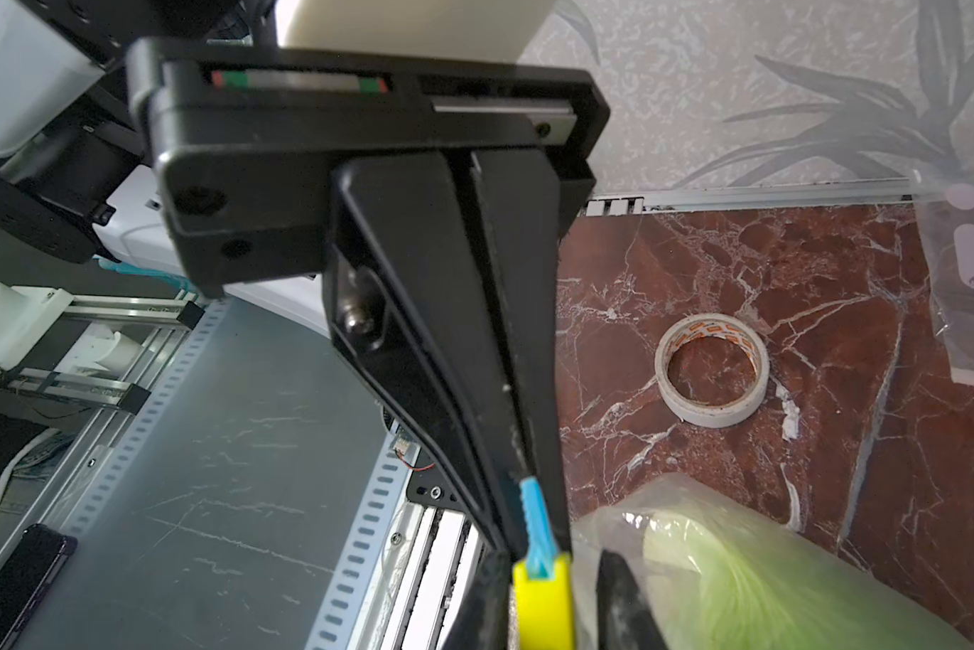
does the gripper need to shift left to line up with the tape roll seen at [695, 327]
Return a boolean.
False
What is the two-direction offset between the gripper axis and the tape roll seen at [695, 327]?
Go 132 mm right and 131 mm down.
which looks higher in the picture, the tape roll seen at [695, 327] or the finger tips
In the picture, the tape roll seen at [695, 327] appears higher than the finger tips.
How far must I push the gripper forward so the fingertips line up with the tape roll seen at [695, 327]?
324 mm more.
